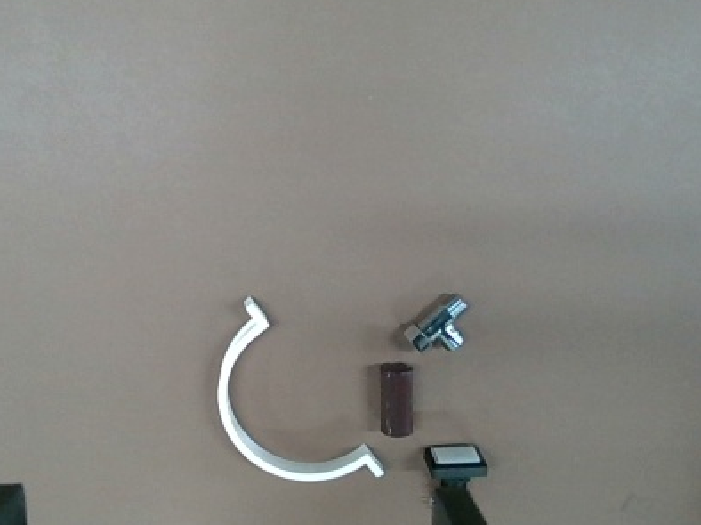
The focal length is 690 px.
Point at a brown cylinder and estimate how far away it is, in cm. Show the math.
Position in the image: (395, 378)
Endpoints: (395, 363), (395, 436)
Apparent size = 436 - 363 = 73 px
Actual size ≈ 6.5 cm
Depth = focal length * actual size / apparent size = 690 * 6.5 / 73 = 61.4 cm
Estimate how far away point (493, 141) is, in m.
0.60
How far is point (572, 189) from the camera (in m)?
0.61
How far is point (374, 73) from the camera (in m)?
0.59
